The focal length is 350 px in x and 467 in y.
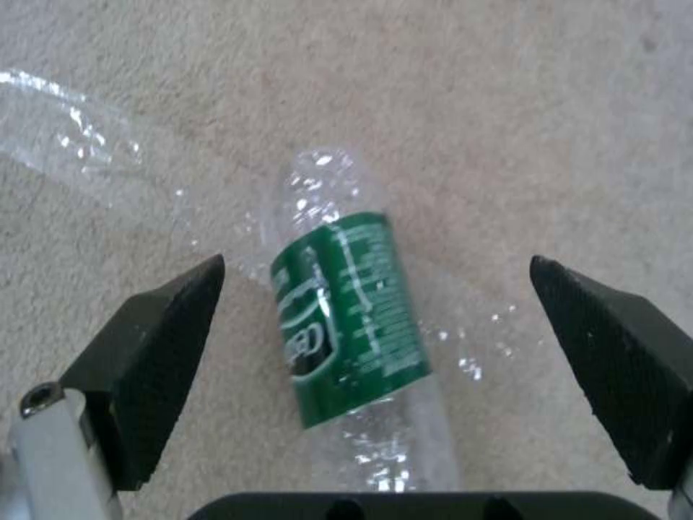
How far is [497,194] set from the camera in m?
0.237

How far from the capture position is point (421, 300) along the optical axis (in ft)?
0.682

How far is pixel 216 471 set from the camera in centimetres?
16.7

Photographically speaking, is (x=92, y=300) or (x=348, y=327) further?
(x=92, y=300)

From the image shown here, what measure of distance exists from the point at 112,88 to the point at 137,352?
190 millimetres

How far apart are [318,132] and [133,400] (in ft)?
0.578

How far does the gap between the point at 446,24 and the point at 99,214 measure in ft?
0.811

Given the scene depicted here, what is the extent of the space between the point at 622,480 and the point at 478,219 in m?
0.134

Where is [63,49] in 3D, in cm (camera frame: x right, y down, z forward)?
(-17.2, -9.6, 21.2)

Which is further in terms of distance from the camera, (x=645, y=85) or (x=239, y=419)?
(x=645, y=85)

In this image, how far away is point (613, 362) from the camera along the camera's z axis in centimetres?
8.4

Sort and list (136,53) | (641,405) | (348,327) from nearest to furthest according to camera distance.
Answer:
(641,405), (348,327), (136,53)

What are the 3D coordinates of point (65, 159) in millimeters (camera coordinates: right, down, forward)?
(-158, -43, 197)

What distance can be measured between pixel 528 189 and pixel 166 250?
23.2 centimetres

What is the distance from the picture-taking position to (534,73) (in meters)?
0.263

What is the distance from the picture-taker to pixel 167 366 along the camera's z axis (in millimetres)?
86

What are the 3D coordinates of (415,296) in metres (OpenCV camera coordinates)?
(0.041, 0.016, 0.208)

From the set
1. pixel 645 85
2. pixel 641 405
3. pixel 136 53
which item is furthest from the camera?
pixel 645 85

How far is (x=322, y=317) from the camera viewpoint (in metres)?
0.140

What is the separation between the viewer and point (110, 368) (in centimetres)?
7.2

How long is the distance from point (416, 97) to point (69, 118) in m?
0.215

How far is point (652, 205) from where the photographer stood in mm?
251

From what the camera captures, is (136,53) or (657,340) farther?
(136,53)
